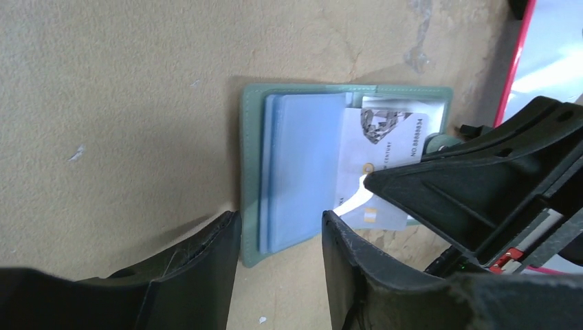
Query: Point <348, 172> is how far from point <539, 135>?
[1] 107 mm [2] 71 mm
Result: [1]
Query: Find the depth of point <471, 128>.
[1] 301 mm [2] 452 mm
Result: [1]
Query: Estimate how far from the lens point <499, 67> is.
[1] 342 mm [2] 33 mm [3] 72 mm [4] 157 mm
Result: [1]
